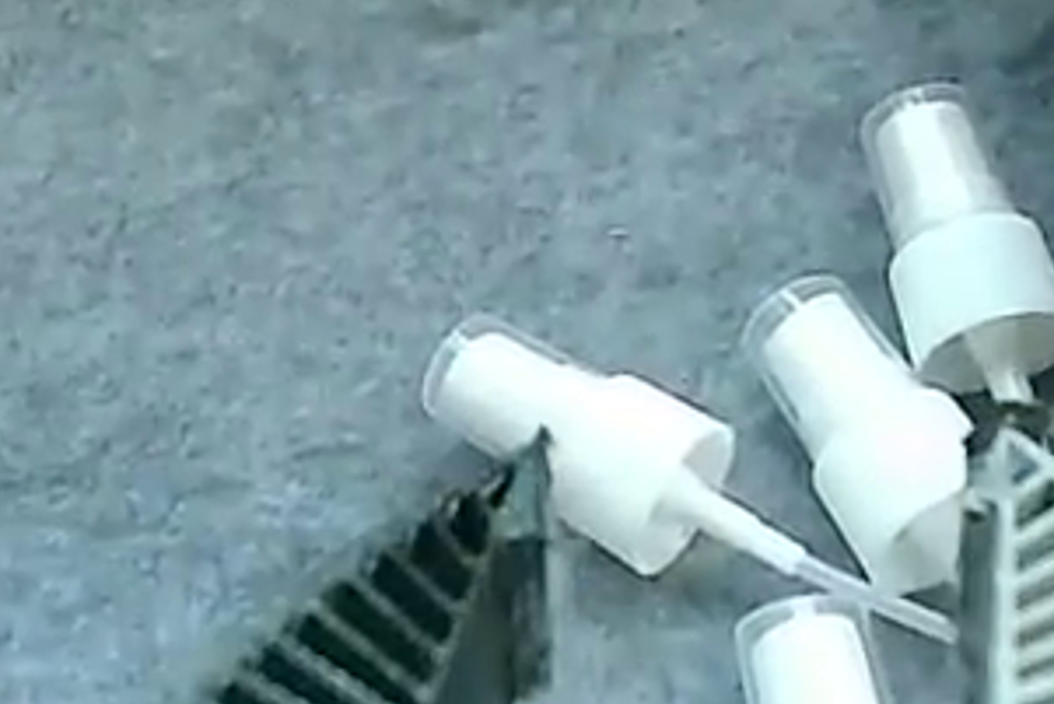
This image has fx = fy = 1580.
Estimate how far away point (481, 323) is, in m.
0.246
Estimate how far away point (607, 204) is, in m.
0.254
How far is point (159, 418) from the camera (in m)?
0.250
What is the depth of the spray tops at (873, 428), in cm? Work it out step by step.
Physical size ≈ 1.9 cm
Edges: (813, 467), (934, 390)
Size in pixels = √((934 - 813)² + (467 - 390)²) = 143 px
Depth = focal length · physical size / size in pixels = 1580 · 1.9 / 143 = 21.0 cm
